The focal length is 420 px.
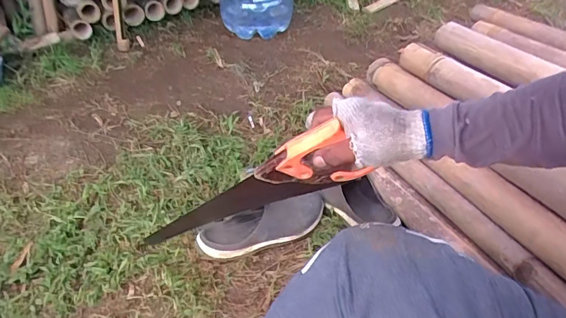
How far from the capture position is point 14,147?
3.420ft

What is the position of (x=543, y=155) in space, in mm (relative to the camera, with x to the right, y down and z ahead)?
(273, -4, 440)

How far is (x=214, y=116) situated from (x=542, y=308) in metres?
0.921

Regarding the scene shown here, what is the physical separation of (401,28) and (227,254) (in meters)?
1.156

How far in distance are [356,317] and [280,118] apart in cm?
82.0

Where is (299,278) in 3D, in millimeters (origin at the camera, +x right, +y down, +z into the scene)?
(20, 146, 513)

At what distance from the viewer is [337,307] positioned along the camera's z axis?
0.456m

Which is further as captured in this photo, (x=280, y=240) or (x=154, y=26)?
(x=154, y=26)

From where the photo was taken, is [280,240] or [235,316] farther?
[280,240]

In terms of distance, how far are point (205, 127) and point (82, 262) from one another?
49.7 cm

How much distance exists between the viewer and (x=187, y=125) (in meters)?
1.120

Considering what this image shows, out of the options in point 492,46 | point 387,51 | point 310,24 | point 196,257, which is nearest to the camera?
point 196,257

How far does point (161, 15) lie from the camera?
4.835 feet

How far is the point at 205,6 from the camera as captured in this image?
1.559 meters

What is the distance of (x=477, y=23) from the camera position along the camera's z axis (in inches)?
38.83

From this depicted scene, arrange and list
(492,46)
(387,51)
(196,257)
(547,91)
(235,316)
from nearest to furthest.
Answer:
(547,91) → (235,316) → (196,257) → (492,46) → (387,51)

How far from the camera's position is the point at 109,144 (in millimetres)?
1041

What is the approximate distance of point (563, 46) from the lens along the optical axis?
0.859 metres

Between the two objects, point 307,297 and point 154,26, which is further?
point 154,26

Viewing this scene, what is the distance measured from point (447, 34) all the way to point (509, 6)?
1.031 metres

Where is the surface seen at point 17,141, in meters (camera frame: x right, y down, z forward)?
(-0.670, -0.044, 1.062)

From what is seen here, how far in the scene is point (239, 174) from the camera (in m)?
0.996

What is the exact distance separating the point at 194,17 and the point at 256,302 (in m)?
1.148
